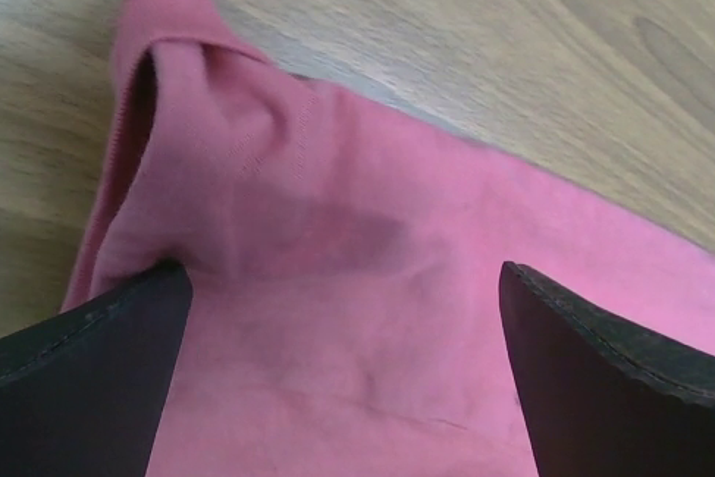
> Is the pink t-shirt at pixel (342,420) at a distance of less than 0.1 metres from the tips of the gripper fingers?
Yes
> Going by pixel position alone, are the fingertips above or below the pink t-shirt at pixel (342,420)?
Above
